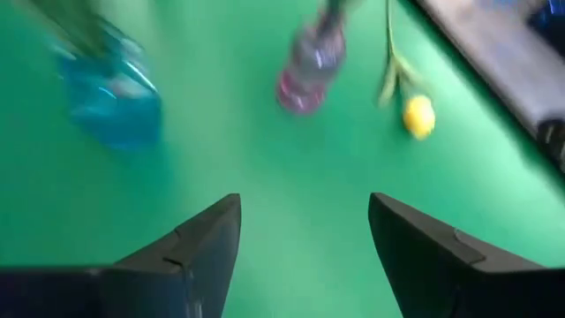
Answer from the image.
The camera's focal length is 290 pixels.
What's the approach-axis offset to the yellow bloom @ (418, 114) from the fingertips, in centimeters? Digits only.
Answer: 27.8
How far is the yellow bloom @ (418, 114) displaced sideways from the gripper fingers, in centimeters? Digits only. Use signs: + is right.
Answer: 17.1
